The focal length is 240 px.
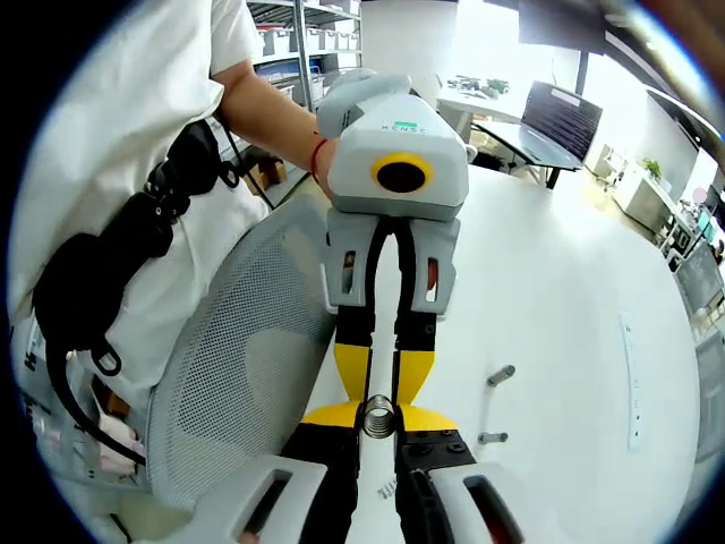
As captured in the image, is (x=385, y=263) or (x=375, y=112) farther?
(x=385, y=263)

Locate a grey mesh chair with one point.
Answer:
(244, 375)

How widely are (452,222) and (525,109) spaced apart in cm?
98.0

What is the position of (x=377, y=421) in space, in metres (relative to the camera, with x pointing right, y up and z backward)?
(0.002, -0.063, -0.103)

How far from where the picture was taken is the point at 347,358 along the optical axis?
0.434 ft

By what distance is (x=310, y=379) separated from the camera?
329mm

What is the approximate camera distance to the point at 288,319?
0.312 meters

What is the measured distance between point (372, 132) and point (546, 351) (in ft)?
1.257

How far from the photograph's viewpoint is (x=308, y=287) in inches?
13.56

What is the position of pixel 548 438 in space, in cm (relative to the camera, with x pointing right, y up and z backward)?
(24.8, -21.0, -22.3)

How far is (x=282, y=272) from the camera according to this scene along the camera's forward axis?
0.307m

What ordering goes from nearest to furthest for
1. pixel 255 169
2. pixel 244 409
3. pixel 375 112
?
pixel 375 112 < pixel 244 409 < pixel 255 169

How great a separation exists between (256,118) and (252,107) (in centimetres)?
1.8

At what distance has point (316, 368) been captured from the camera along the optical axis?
0.339m

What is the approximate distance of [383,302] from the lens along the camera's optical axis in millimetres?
364

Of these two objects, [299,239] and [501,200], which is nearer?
[299,239]

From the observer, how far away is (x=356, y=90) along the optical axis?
92 mm

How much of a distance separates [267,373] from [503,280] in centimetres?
39.7
